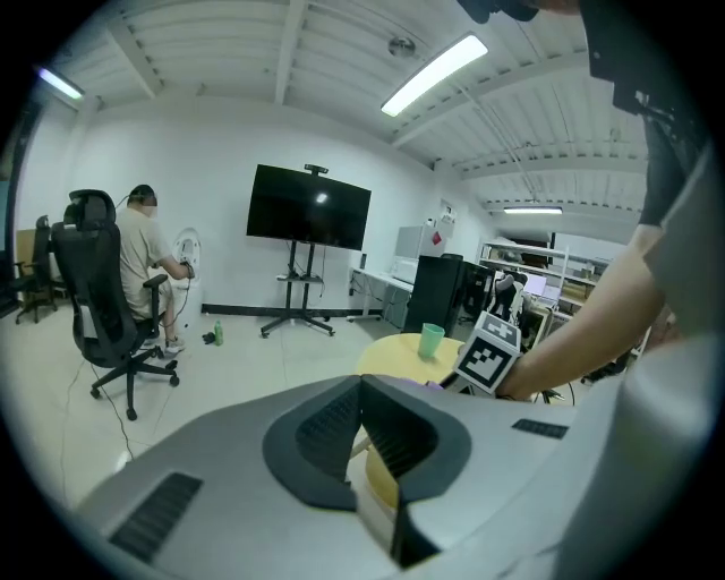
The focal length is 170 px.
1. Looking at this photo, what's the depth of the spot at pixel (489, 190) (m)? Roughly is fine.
~4.66 m.
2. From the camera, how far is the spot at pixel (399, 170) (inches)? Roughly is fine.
~145 in.
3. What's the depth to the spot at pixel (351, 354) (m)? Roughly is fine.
~2.54 m.
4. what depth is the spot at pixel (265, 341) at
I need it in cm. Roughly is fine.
~230 cm.
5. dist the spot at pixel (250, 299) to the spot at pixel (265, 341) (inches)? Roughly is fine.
~42 in.
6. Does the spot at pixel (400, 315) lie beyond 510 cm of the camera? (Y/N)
N.
